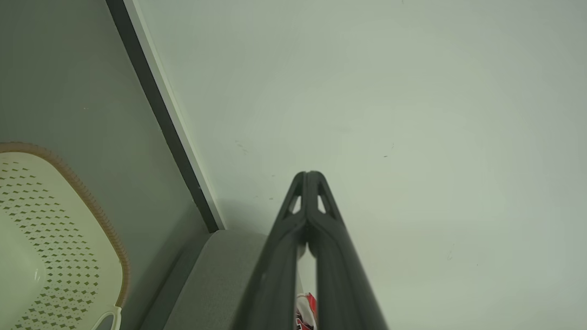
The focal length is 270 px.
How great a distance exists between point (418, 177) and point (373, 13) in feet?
1.275

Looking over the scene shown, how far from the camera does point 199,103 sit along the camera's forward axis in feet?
2.057

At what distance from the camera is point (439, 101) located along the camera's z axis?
54.8 cm

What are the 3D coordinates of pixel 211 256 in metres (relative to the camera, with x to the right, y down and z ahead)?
(-0.220, 0.249, 0.703)

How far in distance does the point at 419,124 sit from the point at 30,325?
0.788 meters

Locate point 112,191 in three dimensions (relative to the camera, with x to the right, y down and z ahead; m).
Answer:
(-0.392, 0.058, 0.570)

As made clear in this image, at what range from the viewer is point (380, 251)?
30.63 inches

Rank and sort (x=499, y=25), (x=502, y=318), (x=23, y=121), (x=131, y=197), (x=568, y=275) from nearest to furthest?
1. (x=23, y=121)
2. (x=499, y=25)
3. (x=131, y=197)
4. (x=568, y=275)
5. (x=502, y=318)

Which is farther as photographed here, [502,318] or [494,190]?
[502,318]

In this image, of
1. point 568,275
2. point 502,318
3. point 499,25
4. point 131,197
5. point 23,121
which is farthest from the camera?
point 502,318

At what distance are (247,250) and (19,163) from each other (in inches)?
20.33

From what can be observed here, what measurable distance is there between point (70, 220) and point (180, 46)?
393 millimetres

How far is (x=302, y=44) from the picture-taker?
54.3 centimetres

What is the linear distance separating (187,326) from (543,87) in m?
0.903

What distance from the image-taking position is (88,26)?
52.1 centimetres

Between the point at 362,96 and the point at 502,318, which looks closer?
the point at 362,96

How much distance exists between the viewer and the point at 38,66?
0.433 metres

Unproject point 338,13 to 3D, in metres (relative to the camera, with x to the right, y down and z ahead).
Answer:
(0.090, -0.298, 0.508)

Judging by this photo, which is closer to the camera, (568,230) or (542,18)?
(542,18)

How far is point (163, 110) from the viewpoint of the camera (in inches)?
25.21

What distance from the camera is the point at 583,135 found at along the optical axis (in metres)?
0.510

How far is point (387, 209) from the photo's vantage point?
27.41 inches

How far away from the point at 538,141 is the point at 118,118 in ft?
3.078
